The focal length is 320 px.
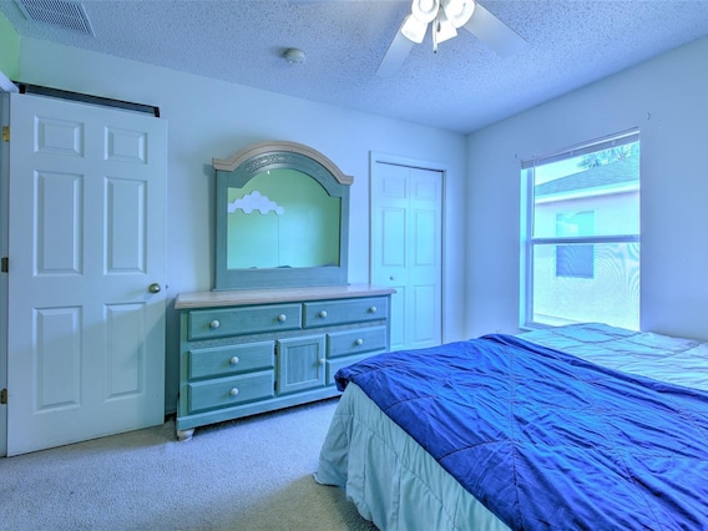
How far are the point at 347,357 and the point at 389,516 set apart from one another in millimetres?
1448

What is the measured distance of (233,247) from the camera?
2617 mm

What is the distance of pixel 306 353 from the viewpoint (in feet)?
7.93

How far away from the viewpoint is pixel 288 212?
9.29 ft

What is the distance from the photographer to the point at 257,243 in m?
2.70

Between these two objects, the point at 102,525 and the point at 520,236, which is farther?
the point at 520,236

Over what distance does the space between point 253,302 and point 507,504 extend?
6.02ft

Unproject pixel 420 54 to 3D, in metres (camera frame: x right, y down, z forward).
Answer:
(0.46, -1.45, 2.23)

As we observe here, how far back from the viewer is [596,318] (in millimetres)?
2696

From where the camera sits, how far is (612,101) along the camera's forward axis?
2487 millimetres

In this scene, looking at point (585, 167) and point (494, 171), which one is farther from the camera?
point (494, 171)

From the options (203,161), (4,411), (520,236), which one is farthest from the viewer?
(520,236)

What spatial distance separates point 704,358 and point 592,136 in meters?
1.79

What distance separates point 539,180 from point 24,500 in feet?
13.7

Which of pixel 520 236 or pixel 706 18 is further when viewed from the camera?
pixel 520 236

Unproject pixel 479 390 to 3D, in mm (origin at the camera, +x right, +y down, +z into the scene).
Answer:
(465, 466, 1211)

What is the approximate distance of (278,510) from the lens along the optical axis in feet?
4.87

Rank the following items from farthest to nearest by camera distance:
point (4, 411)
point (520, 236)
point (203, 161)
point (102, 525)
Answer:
point (520, 236), point (203, 161), point (4, 411), point (102, 525)

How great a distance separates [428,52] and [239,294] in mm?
2125

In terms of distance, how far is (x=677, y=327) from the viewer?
217 centimetres

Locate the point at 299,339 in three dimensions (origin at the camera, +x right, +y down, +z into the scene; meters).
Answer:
(-0.40, 0.55, 2.39)

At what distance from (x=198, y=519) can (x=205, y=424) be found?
0.74m

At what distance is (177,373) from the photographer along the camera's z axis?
248 cm
